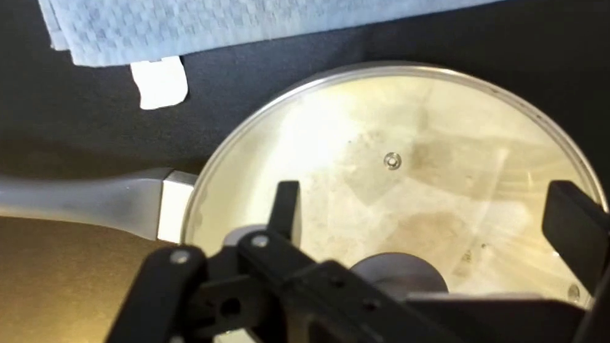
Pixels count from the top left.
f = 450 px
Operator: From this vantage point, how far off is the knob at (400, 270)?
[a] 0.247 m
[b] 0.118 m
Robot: a
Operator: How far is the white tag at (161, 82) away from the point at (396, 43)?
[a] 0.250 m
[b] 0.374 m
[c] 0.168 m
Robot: c
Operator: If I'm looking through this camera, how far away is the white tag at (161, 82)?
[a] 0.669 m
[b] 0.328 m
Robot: b
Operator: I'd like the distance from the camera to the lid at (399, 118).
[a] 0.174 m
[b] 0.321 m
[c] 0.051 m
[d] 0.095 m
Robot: b
